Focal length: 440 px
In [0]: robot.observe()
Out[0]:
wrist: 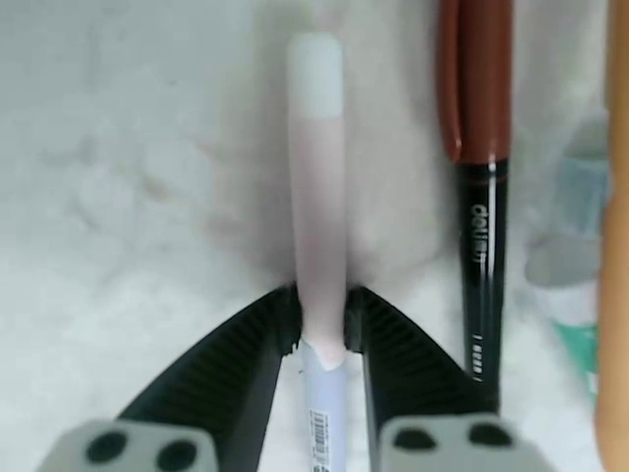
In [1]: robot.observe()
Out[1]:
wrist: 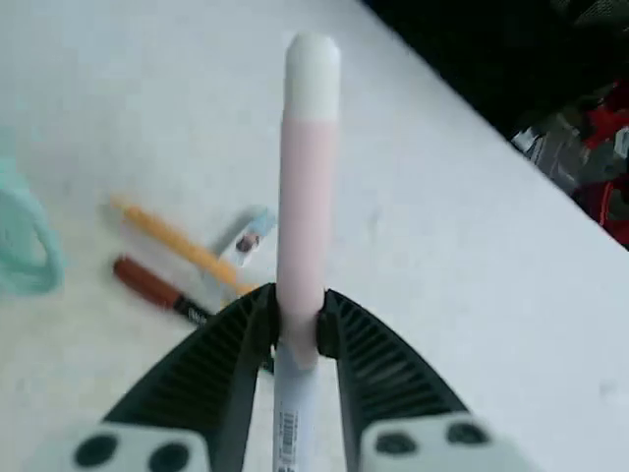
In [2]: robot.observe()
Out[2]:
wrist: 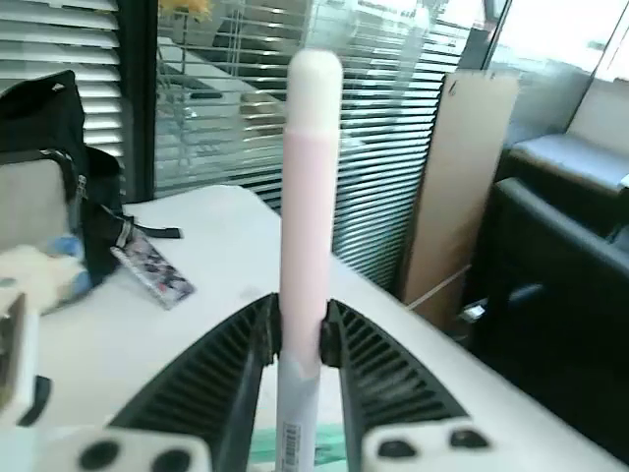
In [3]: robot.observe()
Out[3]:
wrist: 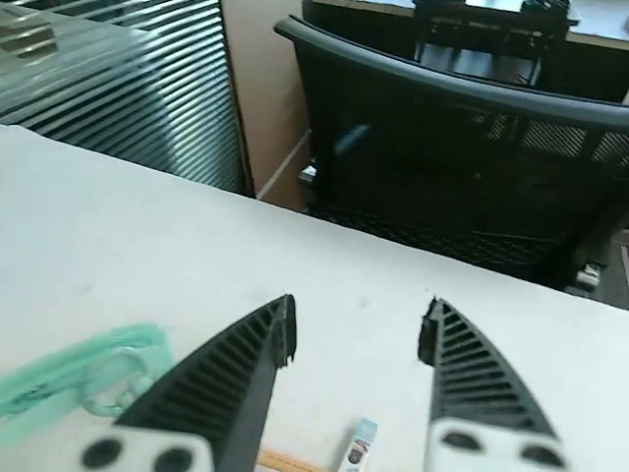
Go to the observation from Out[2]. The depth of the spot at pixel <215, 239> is 27.5 in.
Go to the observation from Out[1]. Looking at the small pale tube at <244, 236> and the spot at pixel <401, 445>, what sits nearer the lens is the spot at pixel <401, 445>.
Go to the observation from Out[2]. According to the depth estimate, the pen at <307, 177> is 4.3 in from the camera.
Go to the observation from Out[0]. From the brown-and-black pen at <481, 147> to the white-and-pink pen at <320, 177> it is 1.7 in.
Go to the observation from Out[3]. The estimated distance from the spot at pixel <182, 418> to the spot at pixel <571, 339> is 17.9 in.
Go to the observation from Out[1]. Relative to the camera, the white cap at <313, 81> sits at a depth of 4.1 in.
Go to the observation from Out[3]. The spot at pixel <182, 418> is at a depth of 3.3 in.
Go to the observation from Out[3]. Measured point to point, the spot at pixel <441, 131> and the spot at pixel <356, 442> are 15.2 in apart.
